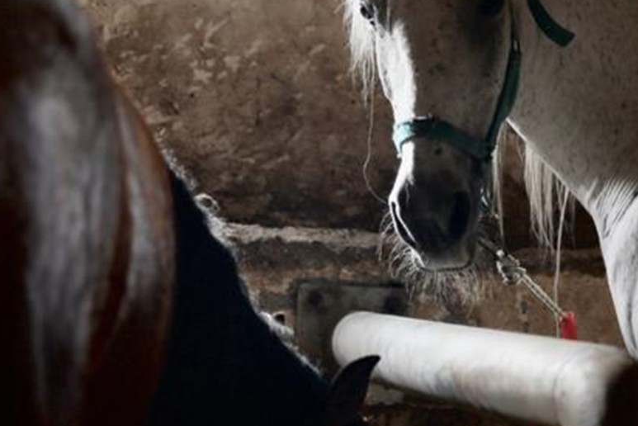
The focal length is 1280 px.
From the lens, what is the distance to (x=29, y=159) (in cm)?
89

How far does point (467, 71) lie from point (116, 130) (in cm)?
135

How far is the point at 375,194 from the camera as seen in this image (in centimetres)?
323

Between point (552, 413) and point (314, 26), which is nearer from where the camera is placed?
point (552, 413)

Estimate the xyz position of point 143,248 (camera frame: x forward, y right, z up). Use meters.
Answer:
(1.09, -0.15, -0.03)

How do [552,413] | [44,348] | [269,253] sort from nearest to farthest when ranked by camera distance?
[44,348] → [552,413] → [269,253]

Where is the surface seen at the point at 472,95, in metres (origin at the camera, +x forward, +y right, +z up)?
(2.31, 0.28, 0.21)

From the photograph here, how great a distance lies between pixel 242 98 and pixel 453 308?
75 centimetres

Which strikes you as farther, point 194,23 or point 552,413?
point 194,23

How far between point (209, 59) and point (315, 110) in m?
0.30

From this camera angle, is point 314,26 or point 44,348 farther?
point 314,26

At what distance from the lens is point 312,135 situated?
129 inches

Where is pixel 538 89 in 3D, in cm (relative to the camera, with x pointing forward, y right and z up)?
(244, 42, 24)

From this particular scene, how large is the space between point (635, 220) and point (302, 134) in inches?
46.4

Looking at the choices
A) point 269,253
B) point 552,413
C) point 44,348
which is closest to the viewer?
point 44,348

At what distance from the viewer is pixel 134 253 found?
1.06 metres

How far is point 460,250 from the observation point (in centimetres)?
234

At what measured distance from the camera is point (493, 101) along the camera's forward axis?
235 cm

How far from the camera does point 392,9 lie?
2285 mm

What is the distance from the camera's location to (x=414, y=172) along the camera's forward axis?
2.29 meters

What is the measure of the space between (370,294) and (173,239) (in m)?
1.86

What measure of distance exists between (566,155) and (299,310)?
0.90 metres

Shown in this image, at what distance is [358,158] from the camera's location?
3.28m
